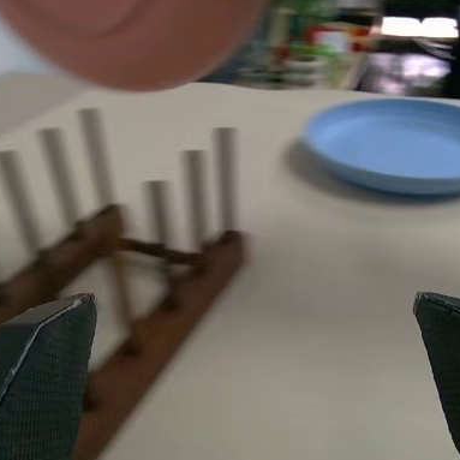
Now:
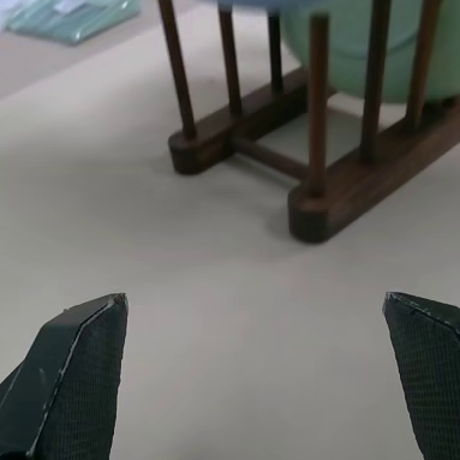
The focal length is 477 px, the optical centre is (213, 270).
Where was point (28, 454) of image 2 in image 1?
on the gripper
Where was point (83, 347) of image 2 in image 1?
on the gripper
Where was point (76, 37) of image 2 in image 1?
out of view
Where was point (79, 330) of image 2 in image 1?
on the gripper
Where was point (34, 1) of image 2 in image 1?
out of view
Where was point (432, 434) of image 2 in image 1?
on the gripper
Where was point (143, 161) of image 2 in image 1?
out of view
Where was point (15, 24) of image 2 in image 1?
out of view
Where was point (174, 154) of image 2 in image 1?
out of view
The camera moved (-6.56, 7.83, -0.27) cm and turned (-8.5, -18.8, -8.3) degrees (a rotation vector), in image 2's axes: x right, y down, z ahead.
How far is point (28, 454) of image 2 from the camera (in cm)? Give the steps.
Match in image 1: it moves with the camera, so can't triangulate
Depth by eye ≈ 5.7 cm
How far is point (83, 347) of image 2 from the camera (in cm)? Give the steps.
Match in image 1: it moves with the camera, so can't triangulate
Depth by eye ≈ 7.5 cm
